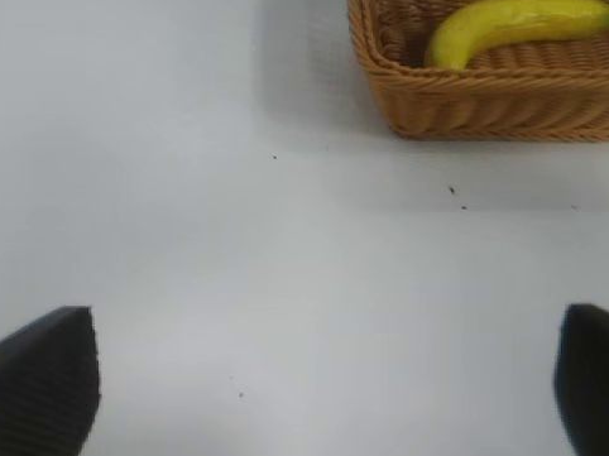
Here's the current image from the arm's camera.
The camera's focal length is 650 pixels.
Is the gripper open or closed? It is open
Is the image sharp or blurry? Blurry
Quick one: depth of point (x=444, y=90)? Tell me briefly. Estimated at 32.9 cm.
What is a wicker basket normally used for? Holding or carrying items
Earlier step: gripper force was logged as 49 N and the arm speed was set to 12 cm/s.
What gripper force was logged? The logged gripper force was 49 N.
